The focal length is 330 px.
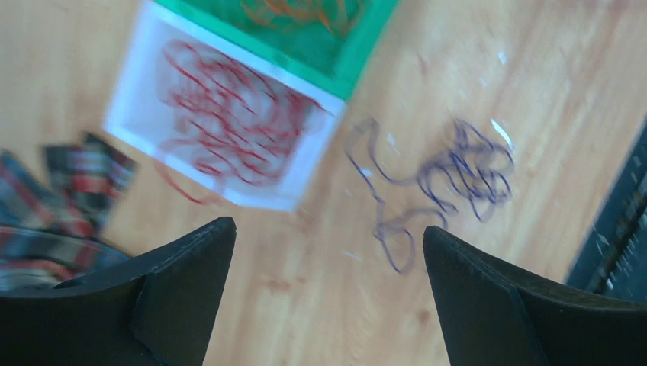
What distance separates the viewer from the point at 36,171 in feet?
1.338

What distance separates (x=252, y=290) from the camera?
1.286 ft

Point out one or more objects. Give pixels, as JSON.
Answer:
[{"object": "loose purple cables", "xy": [466, 163]}]

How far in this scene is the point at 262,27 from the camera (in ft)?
1.032

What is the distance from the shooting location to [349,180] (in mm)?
349

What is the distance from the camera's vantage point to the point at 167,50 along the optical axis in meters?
0.287

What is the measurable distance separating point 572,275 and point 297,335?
30.7 cm

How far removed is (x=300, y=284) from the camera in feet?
1.249

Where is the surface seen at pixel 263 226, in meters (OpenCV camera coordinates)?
(-0.075, 0.045, 0.374)

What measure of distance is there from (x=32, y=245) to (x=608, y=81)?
0.638 m

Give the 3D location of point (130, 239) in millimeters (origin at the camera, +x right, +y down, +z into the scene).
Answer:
(-246, 65, 405)

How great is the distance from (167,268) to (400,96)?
0.285 m

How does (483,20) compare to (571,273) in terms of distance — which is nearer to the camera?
(483,20)

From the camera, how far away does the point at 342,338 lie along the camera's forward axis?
385 mm

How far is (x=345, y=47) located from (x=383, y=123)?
8.5 centimetres

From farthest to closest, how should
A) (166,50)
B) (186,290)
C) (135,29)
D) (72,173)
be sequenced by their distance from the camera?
(72,173) → (135,29) → (166,50) → (186,290)

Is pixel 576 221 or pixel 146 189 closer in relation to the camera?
pixel 576 221

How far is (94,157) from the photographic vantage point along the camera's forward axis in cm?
37.7
